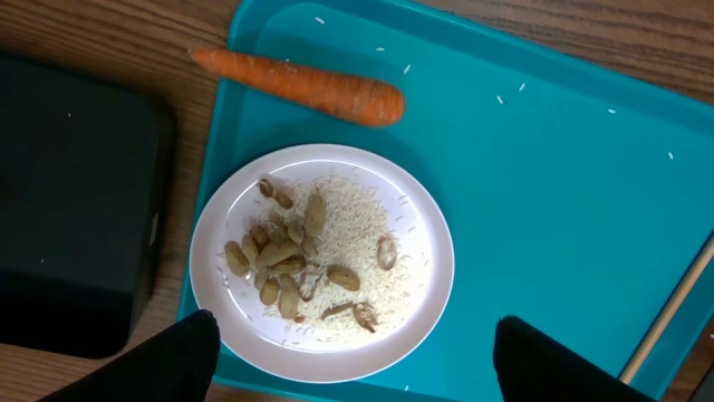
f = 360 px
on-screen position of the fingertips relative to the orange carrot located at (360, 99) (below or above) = below
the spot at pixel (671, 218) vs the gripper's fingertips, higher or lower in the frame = higher
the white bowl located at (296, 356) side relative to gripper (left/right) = left
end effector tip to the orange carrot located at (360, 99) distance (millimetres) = 155
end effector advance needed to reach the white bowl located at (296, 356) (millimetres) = 134
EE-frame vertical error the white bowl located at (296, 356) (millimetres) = 165 down
